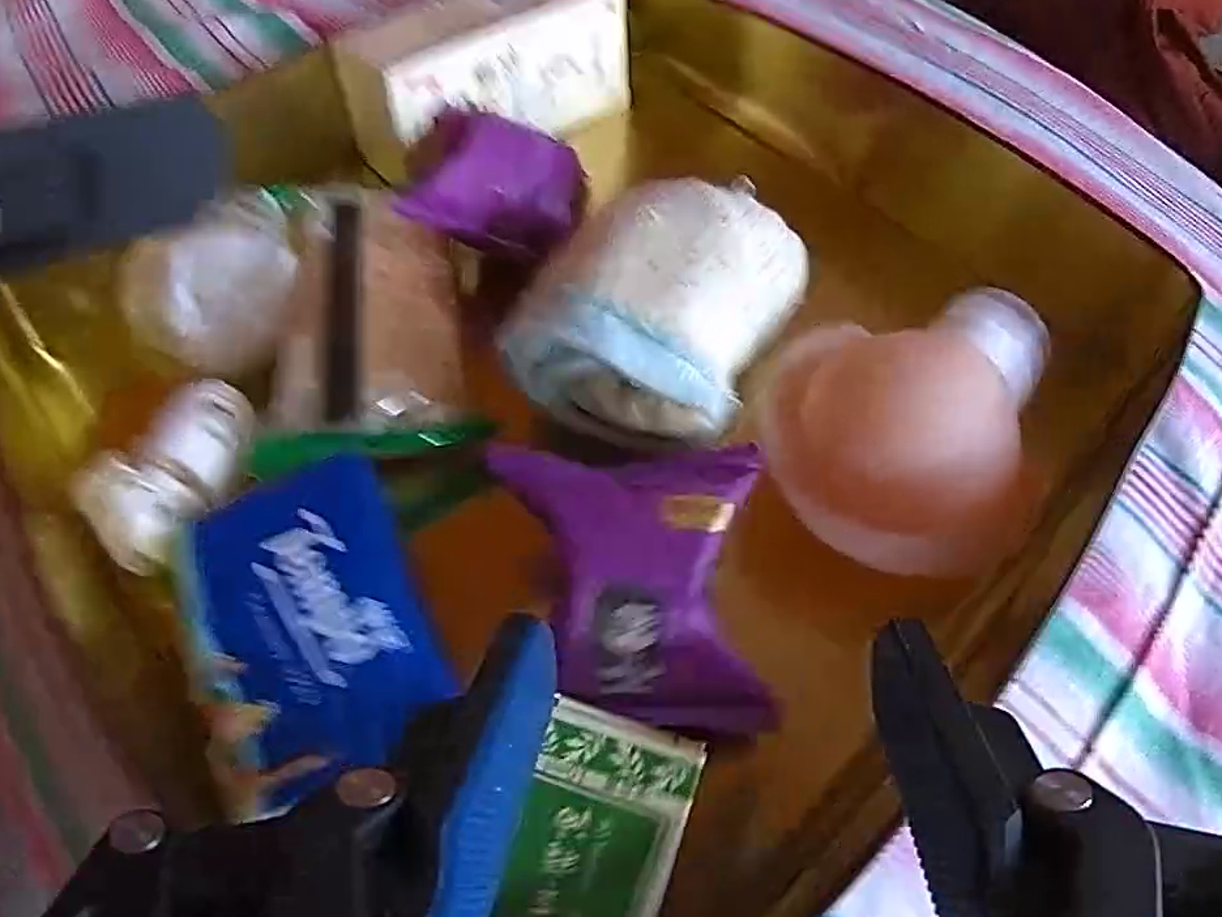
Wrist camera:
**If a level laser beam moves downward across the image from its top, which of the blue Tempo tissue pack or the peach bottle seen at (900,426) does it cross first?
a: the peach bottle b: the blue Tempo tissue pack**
a

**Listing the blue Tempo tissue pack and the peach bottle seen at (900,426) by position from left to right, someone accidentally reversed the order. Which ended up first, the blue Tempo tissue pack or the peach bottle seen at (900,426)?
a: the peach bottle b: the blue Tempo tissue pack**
a

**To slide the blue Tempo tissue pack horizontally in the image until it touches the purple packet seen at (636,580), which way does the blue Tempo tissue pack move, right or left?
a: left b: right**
b

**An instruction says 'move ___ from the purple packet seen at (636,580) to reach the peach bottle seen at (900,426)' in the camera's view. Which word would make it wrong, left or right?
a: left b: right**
a

